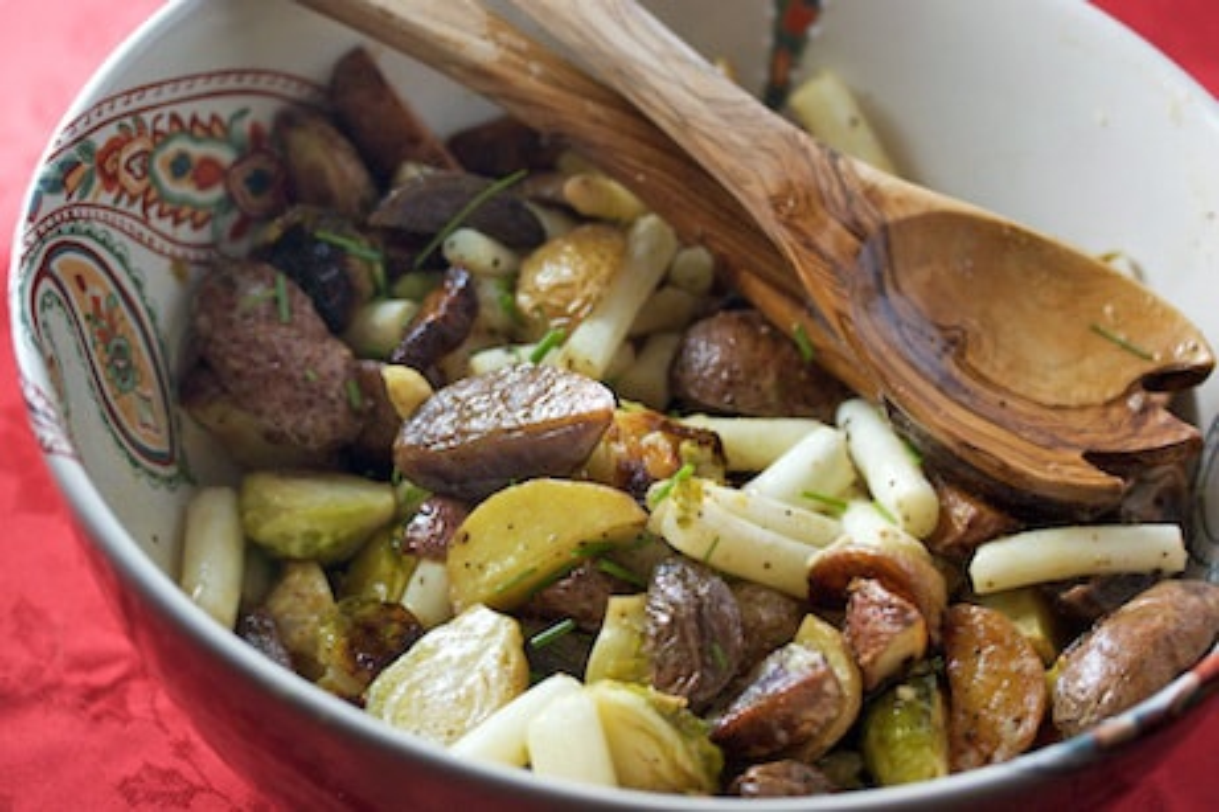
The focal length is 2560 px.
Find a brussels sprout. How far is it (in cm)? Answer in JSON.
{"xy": [313, 511], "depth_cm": 58.7}
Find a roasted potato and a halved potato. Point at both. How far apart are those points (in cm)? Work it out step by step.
Roasted potato: pixel (990, 686), depth ~ 55.8 cm
Halved potato: pixel (535, 538), depth ~ 56.6 cm
Gap in the image plane ~ 10.4 cm
Depth gap = 56.6 - 55.8 = 0.8 cm
Distance = sqrt(gap in the image plane**2 + depth gap**2) = sqrt(10.4**2 + 0.8**2) = 10.4 cm
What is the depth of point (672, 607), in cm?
55.1
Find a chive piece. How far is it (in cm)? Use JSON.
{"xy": [466, 215], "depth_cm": 64.9}
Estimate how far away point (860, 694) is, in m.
0.554
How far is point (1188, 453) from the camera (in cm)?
59.0
